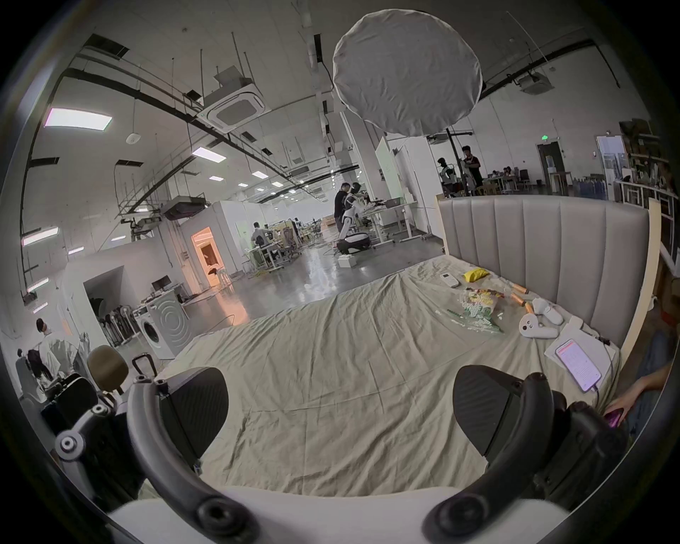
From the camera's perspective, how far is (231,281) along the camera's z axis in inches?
249.24

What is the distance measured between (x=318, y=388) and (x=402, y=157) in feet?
13.30

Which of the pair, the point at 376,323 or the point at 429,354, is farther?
the point at 376,323

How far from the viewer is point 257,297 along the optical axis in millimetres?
3635

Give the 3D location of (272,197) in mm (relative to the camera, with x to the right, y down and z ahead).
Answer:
(-2501, -2745, 6830)

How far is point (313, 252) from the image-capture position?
603.7cm

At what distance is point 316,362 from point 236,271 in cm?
709.2

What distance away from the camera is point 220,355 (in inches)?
34.88

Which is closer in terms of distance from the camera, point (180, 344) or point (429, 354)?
point (429, 354)

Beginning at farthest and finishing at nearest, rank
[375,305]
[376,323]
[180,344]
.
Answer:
[180,344] > [375,305] > [376,323]

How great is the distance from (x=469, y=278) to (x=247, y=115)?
4000 mm

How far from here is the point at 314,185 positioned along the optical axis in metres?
6.88

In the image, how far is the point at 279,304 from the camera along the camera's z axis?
2.86 m

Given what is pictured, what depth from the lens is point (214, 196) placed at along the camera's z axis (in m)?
6.49

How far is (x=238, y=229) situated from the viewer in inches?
267.98

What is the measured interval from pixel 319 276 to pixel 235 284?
12.004 feet

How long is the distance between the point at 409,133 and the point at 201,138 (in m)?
5.64

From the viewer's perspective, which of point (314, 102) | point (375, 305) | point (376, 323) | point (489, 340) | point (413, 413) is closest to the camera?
point (413, 413)

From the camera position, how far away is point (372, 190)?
5.42 metres

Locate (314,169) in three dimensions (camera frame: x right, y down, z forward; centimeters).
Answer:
(-99.0, -392.4, 697.7)

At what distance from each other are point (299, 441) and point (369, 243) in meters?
4.02

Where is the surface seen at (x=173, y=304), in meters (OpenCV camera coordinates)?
(-2.353, 0.453, 2.164)

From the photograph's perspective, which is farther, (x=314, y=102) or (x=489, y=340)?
(x=314, y=102)
